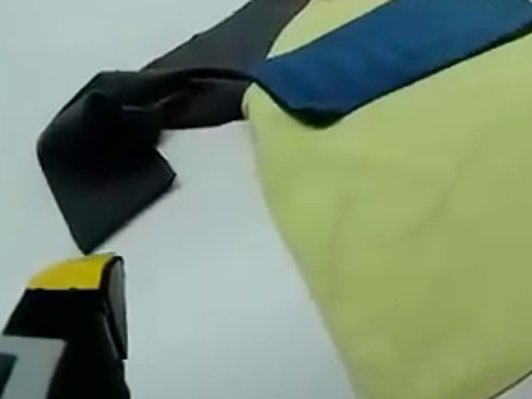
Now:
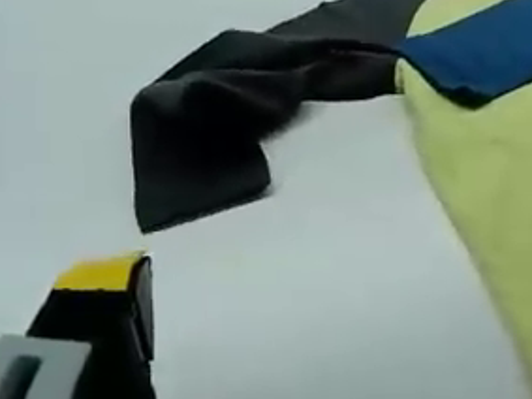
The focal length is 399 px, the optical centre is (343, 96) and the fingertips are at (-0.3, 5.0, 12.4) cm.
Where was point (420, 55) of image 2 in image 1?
[272, 77]
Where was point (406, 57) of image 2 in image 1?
[258, 81]
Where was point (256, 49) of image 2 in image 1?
[124, 87]
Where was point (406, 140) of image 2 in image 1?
[253, 166]
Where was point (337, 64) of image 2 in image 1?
[193, 94]
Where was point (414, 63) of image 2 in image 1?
[265, 86]
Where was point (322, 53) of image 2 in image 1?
[181, 84]
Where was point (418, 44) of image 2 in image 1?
[274, 65]
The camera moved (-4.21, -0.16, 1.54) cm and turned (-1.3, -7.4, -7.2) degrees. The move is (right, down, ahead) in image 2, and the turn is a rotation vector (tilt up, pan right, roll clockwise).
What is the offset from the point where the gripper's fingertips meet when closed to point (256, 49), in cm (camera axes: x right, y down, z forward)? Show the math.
Match in image 1: (124, 87)
Lens distortion: too large to triangulate
Depth ≈ 29.9 cm
Right of the camera = (x - centre x) × depth / focal length = (256 - 343) × 29.9 / 399 = -6.5 cm
Down from the camera = (y - centre y) × depth / focal length = (49 - 96) × 29.9 / 399 = -3.5 cm
Offset = (right, down, depth) - fingertips = (-6.5, -3.5, 29.9) - (-0.3, 5.0, 12.4) = (-6.2, -8.5, 17.5) cm
Between the fingers? no
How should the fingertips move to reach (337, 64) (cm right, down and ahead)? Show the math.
Match in image 1: (193, 94)
Lens distortion: too large to triangulate
Depth ≈ 30.2 cm
Right of the camera = (x - centre x) × depth / focal length = (337 - 343) × 30.2 / 399 = -0.5 cm
Down from the camera = (y - centre y) × depth / focal length = (64 - 96) × 30.2 / 399 = -2.4 cm
Offset = (right, down, depth) - fingertips = (-0.5, -2.4, 30.2) - (-0.3, 5.0, 12.4) = (-0.2, -7.4, 17.8) cm
Between the fingers? no
